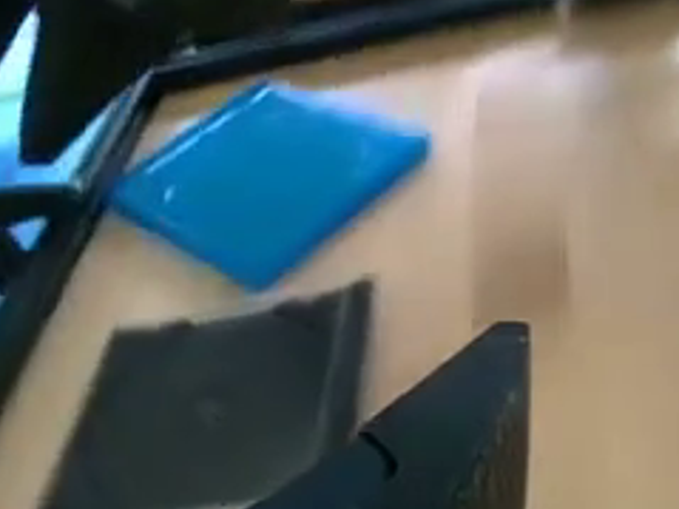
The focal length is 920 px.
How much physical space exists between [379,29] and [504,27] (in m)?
0.093

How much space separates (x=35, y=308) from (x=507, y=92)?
297mm

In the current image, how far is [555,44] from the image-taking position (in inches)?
23.17

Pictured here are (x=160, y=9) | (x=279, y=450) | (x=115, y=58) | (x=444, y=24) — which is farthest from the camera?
(x=444, y=24)

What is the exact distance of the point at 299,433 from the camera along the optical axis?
1.356 ft

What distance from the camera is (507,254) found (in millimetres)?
453

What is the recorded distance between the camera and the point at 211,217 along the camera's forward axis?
557 millimetres

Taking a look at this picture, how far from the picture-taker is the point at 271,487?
15.63 inches

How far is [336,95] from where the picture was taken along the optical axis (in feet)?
2.074

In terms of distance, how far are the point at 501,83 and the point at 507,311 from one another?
0.203m

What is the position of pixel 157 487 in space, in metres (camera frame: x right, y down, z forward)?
(-0.074, 0.098, 0.419)

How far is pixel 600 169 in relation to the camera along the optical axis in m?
0.477

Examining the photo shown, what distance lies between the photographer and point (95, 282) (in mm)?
560

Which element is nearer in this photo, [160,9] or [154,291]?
[160,9]

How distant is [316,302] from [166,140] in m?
0.236

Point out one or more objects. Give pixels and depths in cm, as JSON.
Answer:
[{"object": "black case", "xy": [214, 413], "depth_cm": 44.1}, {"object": "blue case", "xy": [271, 180], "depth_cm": 56.7}]

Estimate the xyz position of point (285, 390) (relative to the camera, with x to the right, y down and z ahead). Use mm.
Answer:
(-22, 62, 436)

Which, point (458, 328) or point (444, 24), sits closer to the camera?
point (458, 328)
